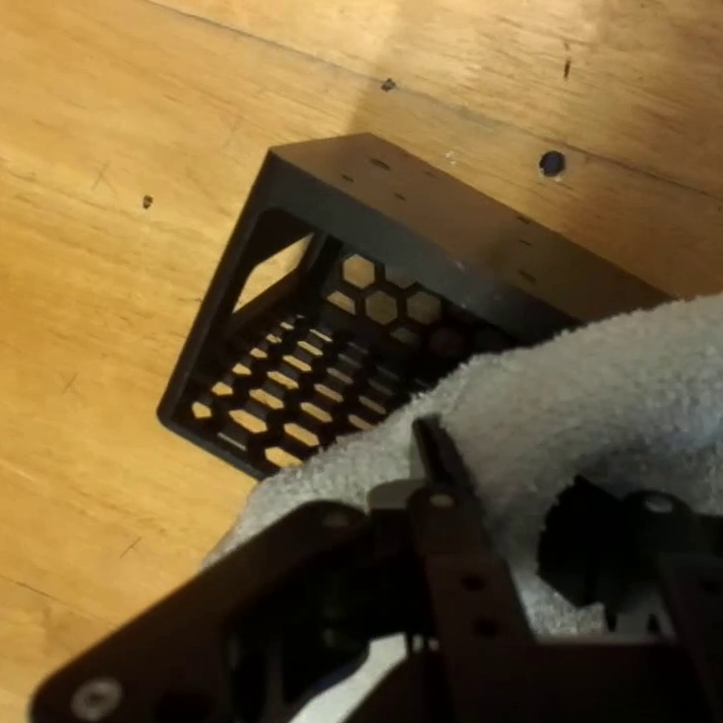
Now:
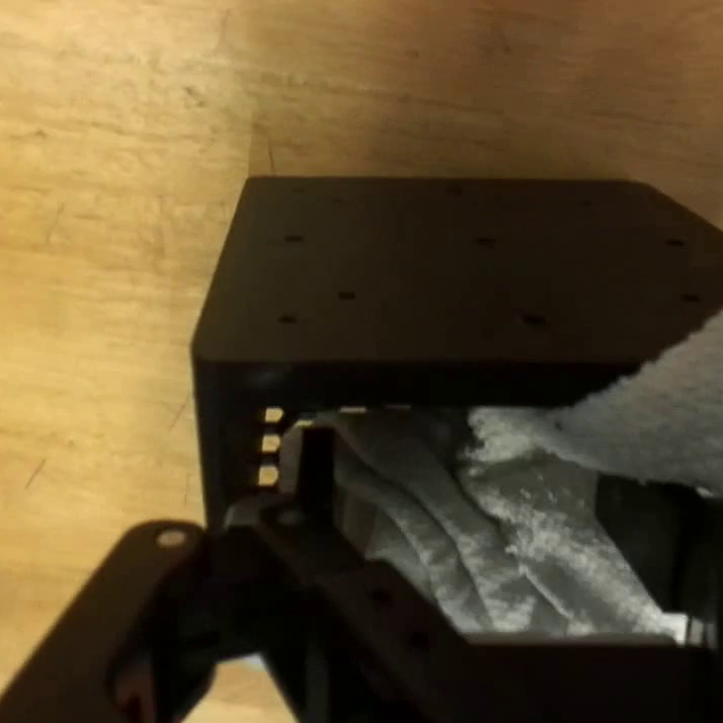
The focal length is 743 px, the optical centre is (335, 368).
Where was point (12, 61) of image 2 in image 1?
[192, 249]
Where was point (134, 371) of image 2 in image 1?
[224, 485]
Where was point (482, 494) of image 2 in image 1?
hidden
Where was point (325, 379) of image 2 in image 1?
moved
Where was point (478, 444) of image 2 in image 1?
hidden
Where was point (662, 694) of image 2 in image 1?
on the gripper
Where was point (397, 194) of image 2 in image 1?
hidden
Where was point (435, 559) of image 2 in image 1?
hidden
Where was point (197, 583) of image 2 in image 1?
on the gripper
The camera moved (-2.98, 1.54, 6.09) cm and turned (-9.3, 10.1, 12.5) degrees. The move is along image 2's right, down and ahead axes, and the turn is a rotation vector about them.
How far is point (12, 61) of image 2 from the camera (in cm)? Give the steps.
Same point in image 1: (192, 249)
Lens distortion: small
Without the rotation = (192, 249) rotated by (9.3, -10.1, -12.5) degrees = (3, 164)
Disparity in y = 164 - 61 = 103 px
Pixels from centre = 164 - 368 = -204 px
Depth = (focal length · move down - pixels from centre · move ahead) / disparity = (743 · 1.54 - (-204) · 6.09) / 103 = (1144.22 - (-1242.36)) / 103 = 2386.58 / 103 = 23.2 cm
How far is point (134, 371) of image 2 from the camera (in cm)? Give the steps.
Same point in image 1: (224, 485)
Lens distortion: small
Without the rotation = (224, 485) rotated by (9.3, -10.1, -12.5) degrees = (105, 403)
Disparity in y = 403 - 371 = 32 px
Pixels from centre = 403 - 368 = 35 px
Depth = (focal length · move down - pixels from centre · move ahead) / disparity = (743 · 1.54 - 35 · 6.09) / 32 = (1144.22 - 213.15) / 32 = 931.07 / 32 = 29.1 cm
